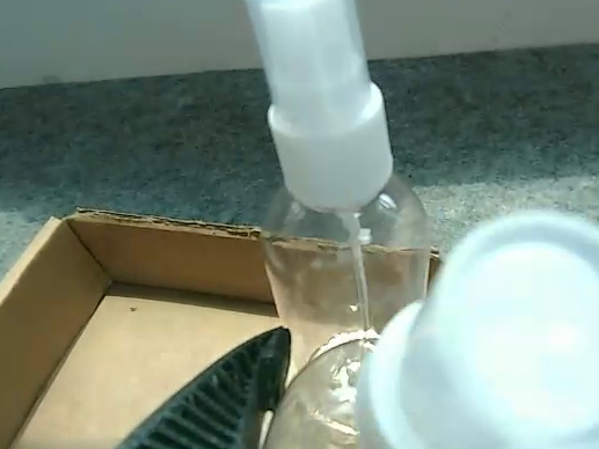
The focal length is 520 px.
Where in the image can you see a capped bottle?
(318, 428)

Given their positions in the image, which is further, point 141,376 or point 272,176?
point 272,176

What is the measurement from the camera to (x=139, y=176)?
28.3cm

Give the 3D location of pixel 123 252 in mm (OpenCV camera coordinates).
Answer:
(-70, 11, 215)

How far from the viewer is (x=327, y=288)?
130 mm

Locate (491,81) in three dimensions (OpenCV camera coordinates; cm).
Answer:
(11.0, -8.2, 29.5)

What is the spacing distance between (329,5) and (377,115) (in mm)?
23

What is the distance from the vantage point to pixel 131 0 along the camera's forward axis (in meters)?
0.31

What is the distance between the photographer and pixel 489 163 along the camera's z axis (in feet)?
0.82

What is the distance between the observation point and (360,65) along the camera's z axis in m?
0.10

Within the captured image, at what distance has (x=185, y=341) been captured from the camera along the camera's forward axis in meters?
0.21

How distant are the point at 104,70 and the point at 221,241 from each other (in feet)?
0.68

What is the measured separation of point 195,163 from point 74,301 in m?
0.10

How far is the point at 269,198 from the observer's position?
0.26m

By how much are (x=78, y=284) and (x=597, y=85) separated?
279 mm

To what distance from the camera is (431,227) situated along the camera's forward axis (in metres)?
0.23

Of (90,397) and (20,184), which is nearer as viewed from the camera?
(90,397)

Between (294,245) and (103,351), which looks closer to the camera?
(294,245)
